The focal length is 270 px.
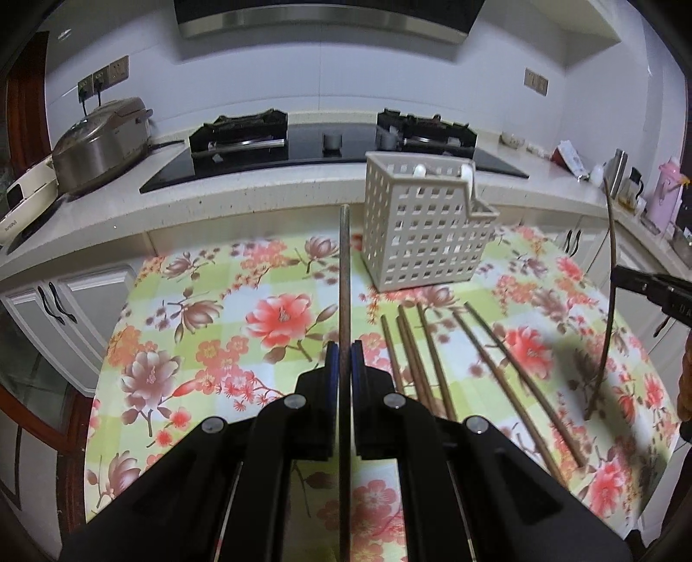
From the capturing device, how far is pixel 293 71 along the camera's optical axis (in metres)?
0.64

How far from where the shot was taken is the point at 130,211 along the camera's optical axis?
0.29 meters

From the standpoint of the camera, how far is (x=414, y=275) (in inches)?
12.28

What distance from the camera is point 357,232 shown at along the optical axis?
41.7 centimetres

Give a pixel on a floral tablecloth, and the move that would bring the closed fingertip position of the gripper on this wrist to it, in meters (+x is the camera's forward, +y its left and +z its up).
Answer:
[216,346], offset (0.120, 0.133, -0.029)

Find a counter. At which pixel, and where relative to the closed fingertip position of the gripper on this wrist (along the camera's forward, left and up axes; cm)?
[260,195], offset (19.9, 11.3, 15.5)

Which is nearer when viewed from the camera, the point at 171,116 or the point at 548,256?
the point at 548,256

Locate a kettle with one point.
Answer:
[629, 189]

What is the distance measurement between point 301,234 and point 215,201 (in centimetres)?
14.3

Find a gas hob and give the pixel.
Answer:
(329, 147)

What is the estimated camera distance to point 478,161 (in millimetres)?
491

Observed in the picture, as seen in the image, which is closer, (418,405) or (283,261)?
(418,405)

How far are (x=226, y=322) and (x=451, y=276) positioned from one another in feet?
0.92

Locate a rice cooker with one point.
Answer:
[104,138]

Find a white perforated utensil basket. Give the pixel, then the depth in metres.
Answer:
[426,229], 0.264 metres

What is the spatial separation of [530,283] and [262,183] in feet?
1.40

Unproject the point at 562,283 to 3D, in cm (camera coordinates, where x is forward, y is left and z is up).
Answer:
(35.2, -37.9, 0.3)

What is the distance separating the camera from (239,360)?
0.24 meters

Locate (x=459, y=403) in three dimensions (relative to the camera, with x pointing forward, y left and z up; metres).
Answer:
(0.213, -0.105, -0.110)

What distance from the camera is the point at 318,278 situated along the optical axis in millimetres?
335

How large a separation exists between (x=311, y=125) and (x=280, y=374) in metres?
0.71

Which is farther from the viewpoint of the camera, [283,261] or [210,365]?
[283,261]

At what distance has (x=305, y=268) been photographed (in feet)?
1.15
